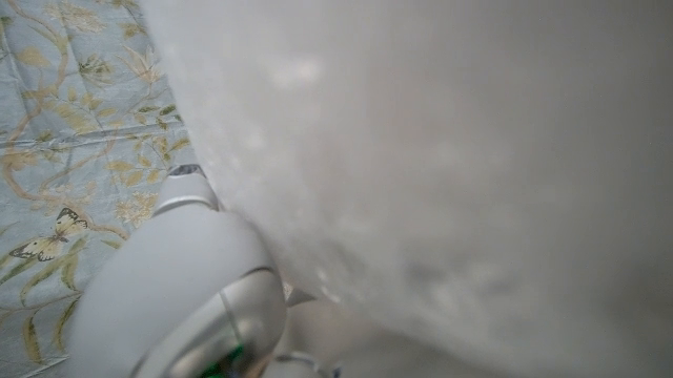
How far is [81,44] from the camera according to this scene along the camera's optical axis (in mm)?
488

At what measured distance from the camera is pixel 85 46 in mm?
491

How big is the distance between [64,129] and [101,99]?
0.278ft

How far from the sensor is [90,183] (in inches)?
16.56

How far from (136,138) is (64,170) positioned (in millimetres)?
119

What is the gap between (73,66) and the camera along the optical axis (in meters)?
0.469

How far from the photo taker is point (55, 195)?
392 mm

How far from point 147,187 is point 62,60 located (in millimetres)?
288

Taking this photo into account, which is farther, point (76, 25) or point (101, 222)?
point (76, 25)

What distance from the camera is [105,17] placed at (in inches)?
20.89

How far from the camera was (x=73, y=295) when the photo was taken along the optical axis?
35.0 centimetres

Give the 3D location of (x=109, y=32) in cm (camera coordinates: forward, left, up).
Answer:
(52.6, 49.6, 33.7)

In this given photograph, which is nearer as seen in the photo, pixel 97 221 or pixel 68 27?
pixel 97 221

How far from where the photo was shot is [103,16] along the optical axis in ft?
1.737

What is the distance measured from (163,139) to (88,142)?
0.116 metres

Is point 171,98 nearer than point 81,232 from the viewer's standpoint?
No

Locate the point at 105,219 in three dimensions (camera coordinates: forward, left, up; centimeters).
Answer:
(40.7, 39.1, -4.0)

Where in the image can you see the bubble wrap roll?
(442, 158)
